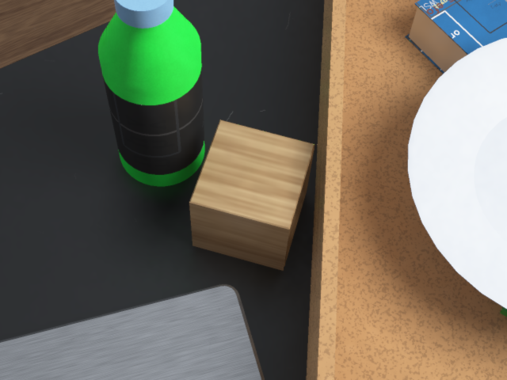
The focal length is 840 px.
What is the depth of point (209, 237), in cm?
50.3
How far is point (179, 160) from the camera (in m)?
0.52
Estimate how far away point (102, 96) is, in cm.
57.5
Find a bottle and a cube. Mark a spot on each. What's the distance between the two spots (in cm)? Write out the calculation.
Bottle: at (154, 90), depth: about 45.0 cm
Cube: at (250, 194), depth: about 47.4 cm
Gap across the image: about 7.6 cm
Depth gap = 47.4 - 45.0 = 2.4 cm
Total distance = sqrt(gap across the image^2 + depth gap^2) = sqrt(7.6^2 + 2.4^2) = 8.0 cm
